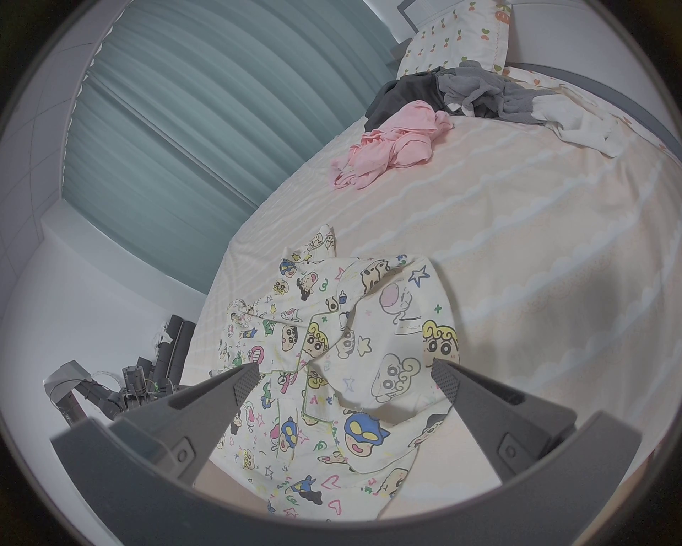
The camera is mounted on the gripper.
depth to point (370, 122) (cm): 39
